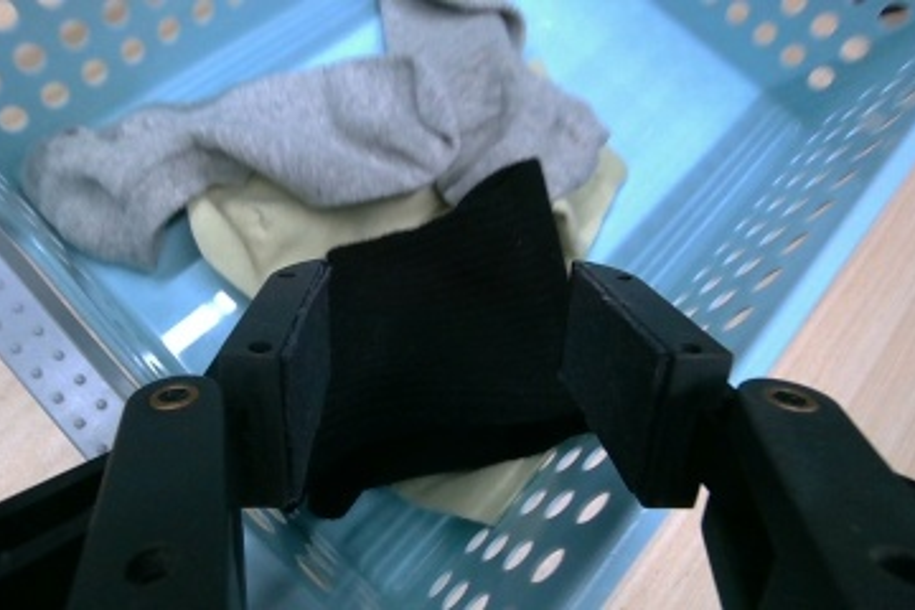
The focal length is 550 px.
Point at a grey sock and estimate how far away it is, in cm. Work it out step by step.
Pixel: (316, 128)
Edge pixels: (21, 173), (555, 84)
Apparent span = √((555 - 21)² + (173 - 84)²) = 541 px
Real span ≈ 18.5 cm
Depth = focal length × real span / apparent span = 550 × 18.5 / 541 = 18.8 cm
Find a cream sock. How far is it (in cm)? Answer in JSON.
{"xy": [255, 230], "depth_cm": 18.8}
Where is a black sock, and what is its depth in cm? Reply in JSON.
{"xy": [471, 230], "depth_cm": 16.9}
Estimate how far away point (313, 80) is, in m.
0.213
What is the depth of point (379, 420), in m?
0.149
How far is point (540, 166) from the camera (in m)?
0.173
